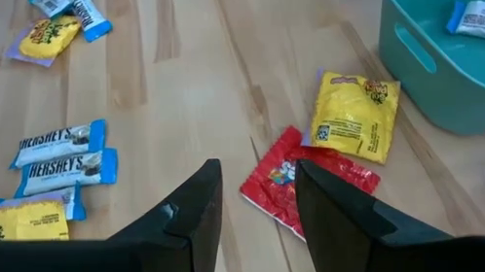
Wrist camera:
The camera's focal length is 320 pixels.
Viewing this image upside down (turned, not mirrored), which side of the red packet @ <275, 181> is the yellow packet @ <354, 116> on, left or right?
Left.

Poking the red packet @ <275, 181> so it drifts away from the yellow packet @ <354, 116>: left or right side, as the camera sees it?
Right.

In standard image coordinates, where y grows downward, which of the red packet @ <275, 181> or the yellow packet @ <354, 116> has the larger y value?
The red packet.

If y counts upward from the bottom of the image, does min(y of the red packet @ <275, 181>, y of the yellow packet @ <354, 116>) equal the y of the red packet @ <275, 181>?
Yes.

